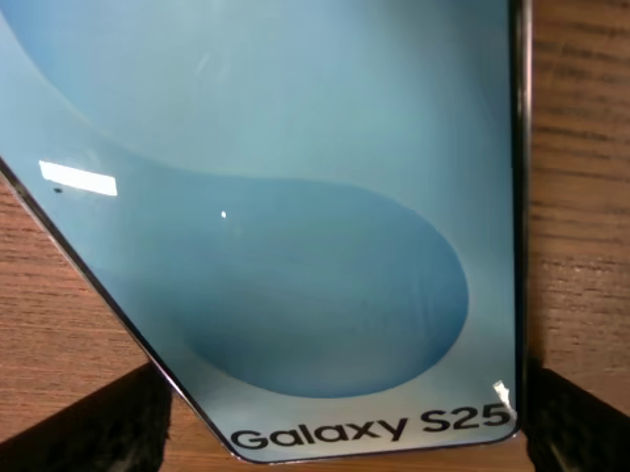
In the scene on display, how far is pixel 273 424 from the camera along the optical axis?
94 millimetres

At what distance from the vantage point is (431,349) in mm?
78

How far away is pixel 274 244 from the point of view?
6.7cm

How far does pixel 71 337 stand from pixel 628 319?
117mm

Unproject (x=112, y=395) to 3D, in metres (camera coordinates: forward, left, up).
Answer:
(0.079, 0.036, -0.029)

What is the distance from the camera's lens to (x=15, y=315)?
0.301 feet

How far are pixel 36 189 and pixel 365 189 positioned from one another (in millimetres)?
48

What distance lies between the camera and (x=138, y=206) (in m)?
0.066

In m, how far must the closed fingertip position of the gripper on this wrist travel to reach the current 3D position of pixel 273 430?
0.019

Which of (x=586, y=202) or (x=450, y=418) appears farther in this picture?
(x=450, y=418)

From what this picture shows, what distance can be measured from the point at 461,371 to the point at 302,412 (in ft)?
0.113

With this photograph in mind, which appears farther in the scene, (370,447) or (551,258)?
(370,447)

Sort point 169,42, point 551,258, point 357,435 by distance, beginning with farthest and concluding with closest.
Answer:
1. point 357,435
2. point 551,258
3. point 169,42

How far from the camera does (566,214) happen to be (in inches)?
2.69

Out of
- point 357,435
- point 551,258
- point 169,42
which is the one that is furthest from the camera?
point 357,435

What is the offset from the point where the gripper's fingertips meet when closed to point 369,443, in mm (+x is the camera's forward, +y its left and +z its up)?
(1, -5, -13)

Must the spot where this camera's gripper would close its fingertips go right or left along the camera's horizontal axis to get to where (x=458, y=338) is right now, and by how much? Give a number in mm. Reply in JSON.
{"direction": "right", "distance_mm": 19}

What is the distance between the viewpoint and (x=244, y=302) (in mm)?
75

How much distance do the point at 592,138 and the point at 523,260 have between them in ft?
0.071

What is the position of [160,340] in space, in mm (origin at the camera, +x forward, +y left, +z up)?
(82, 29, -20)

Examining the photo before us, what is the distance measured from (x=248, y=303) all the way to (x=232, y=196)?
0.069 ft

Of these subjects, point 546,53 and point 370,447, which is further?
point 370,447

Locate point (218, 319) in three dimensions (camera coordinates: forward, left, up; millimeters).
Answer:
(78, 17, -15)

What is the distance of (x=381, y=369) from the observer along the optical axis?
8.2cm

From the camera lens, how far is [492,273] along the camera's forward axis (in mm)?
69

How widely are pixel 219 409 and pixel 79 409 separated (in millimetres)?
29
